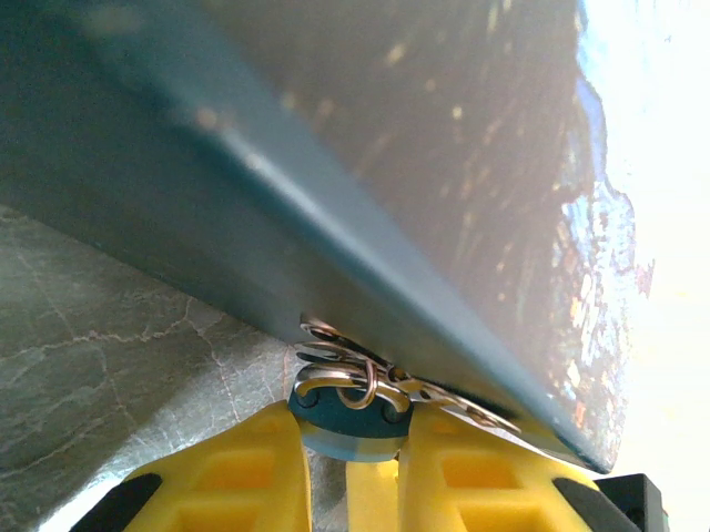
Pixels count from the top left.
If you measured straight from the spot at pixel (397,416) to the spot at pixel (364,382) with a ruler, what would you get?
approx. 1.2 centimetres
Kindly provide the distance between the spot at pixel (687,180) and the spot at pixel (186,369).
approx. 62.0 centimetres
Give the 3D distance separating the spot at pixel (236,355) and the spot at pixel (36,357).
approx. 4.4 centimetres
i need the depth for the spot at pixel (364,382)
approx. 8.1 centimetres
Looking at this photo, what's the depth of the spot at pixel (280,361)?
approx. 12.2 centimetres
Range to the spot at pixel (397,416)?
approx. 8.6 centimetres
Work out how far the spot at pixel (236,355) is from the camera's viewpoint.
approx. 11.0 centimetres
What depth would a depth sensor at the camera report for the spot at pixel (186,369)?
approx. 9.9 centimetres
